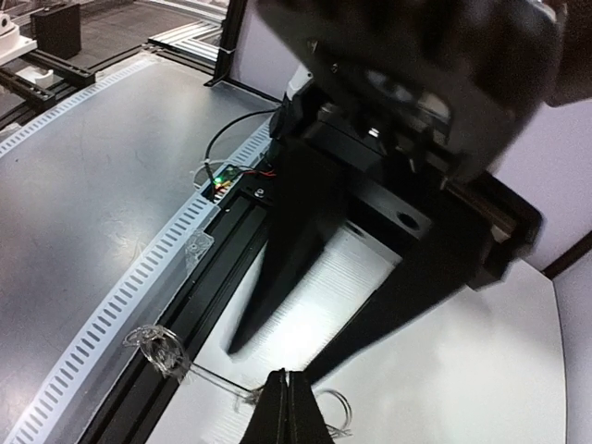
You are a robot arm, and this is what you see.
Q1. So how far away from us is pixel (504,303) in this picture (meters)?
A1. approx. 0.520 meters

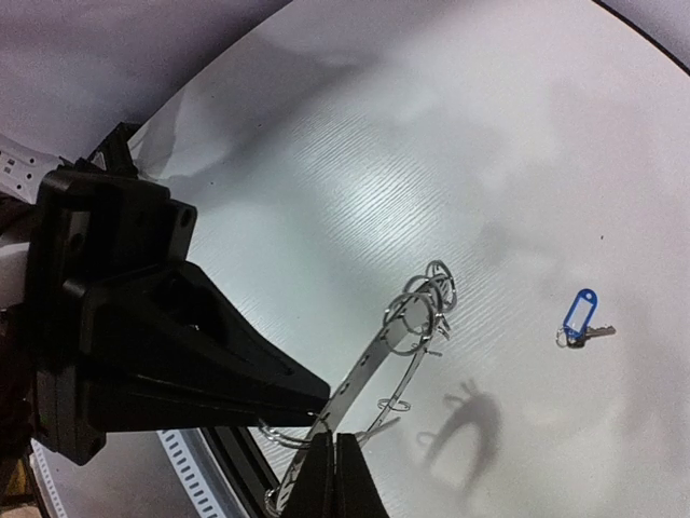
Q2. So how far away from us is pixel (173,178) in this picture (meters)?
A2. approx. 0.490 meters

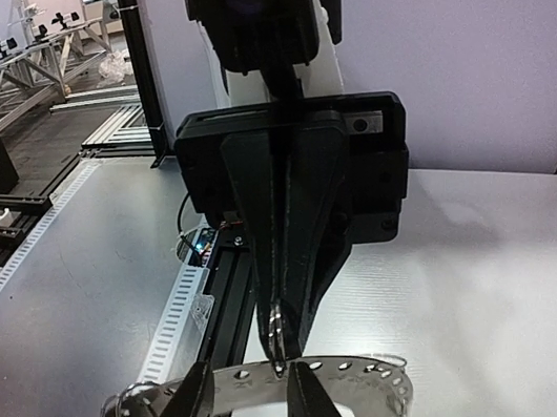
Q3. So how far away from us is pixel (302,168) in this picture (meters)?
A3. approx. 0.127 meters

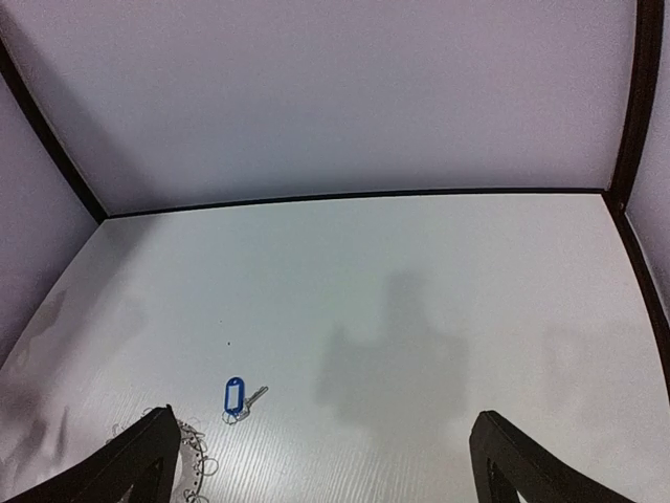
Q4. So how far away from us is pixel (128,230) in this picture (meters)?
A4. approx. 0.757 meters

